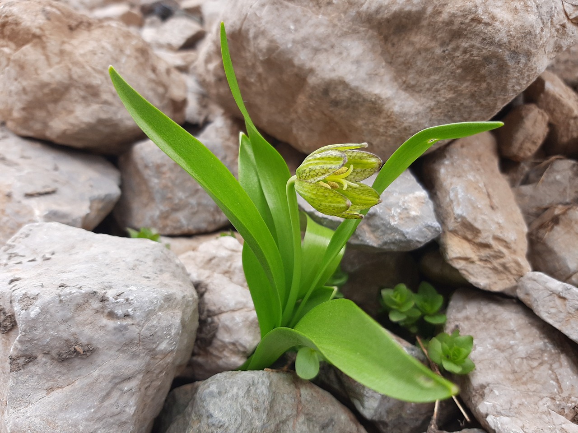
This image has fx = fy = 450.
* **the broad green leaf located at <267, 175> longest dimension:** 12.2 centimeters.
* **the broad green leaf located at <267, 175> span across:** 1.8 centimeters.
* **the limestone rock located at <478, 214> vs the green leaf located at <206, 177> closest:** The green leaf.
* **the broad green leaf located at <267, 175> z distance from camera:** 19.5 centimeters.
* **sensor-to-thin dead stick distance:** 19.9 centimeters.
